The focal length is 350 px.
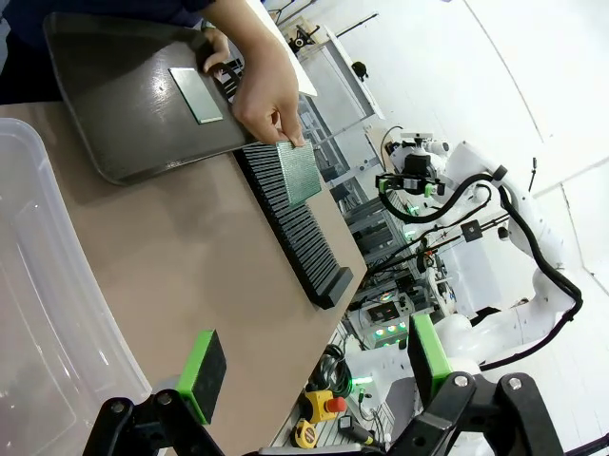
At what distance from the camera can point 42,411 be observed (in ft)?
0.75

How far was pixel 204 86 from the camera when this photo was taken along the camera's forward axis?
642 mm

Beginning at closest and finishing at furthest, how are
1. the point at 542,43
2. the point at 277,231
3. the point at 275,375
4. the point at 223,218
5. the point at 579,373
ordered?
1. the point at 275,375
2. the point at 223,218
3. the point at 277,231
4. the point at 579,373
5. the point at 542,43

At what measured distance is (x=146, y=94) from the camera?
19.27 inches

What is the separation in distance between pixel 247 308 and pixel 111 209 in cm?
27.6

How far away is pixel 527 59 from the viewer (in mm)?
3153

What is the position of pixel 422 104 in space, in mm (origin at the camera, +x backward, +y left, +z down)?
(-3901, -1451, -1588)

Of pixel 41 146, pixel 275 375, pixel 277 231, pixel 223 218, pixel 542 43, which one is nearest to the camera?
pixel 41 146

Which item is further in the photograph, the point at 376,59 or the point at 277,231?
the point at 376,59

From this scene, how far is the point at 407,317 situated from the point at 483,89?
2871 mm

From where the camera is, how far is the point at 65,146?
1.207ft

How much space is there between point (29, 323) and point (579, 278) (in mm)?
5265

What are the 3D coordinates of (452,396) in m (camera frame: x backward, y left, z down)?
(-0.087, -0.043, 0.048)

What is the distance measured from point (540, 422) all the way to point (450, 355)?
34.04 inches

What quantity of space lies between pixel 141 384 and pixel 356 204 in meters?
2.95

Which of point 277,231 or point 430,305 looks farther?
point 430,305

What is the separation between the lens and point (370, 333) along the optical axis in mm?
2941

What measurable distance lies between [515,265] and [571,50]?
2.96 m

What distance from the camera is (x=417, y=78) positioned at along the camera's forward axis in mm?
3804

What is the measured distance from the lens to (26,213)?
0.28m

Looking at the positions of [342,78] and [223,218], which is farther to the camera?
[342,78]

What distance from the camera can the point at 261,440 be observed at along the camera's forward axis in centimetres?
45.7

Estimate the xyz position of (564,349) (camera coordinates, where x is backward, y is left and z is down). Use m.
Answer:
(-3.001, -2.994, 1.337)
